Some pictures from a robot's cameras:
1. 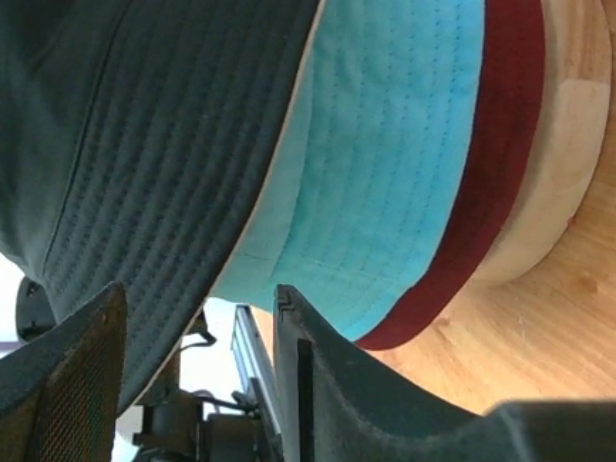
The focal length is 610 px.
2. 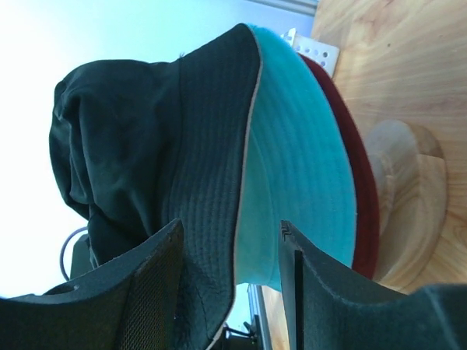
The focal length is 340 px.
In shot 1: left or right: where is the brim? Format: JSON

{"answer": "left"}

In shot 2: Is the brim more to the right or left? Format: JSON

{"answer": "right"}

